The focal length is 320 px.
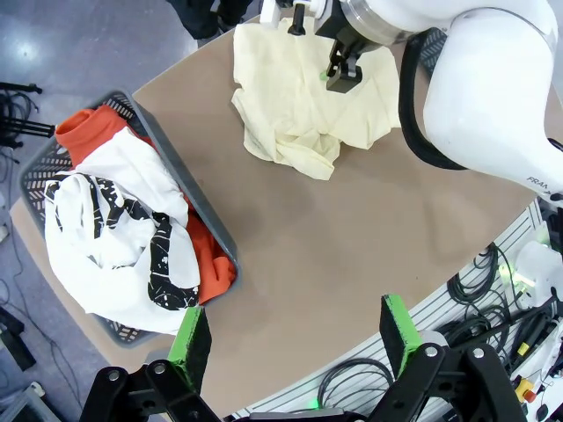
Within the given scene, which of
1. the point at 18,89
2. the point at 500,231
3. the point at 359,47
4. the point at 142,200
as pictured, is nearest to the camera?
the point at 359,47

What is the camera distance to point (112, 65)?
1235mm

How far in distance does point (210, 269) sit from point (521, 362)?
1069 mm

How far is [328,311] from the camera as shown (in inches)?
21.34

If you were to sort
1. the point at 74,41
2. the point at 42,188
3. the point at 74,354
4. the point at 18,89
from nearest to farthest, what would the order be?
the point at 42,188 < the point at 18,89 < the point at 74,41 < the point at 74,354

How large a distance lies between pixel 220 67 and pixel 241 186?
0.198 metres

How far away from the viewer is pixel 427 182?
1.721ft

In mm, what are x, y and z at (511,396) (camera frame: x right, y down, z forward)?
(66, 52, 61)

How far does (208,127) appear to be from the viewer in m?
0.483

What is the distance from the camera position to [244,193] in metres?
0.502

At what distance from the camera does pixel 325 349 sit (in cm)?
55.4

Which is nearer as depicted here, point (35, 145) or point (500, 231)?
point (500, 231)

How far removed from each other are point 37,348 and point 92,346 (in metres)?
0.455

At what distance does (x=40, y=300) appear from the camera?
1.350 m

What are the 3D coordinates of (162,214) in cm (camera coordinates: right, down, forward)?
(-14.2, 0.4, 36.8)

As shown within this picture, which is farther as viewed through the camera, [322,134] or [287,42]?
[322,134]

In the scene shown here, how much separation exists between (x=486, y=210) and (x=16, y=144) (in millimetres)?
1893

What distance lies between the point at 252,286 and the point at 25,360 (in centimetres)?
186.5

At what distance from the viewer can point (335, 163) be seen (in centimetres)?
50.7

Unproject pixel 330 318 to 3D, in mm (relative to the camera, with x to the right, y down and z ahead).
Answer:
(91, 191, 545)

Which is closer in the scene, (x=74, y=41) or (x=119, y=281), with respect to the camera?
(x=119, y=281)

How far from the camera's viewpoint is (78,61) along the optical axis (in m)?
1.213

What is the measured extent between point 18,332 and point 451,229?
214.6 cm
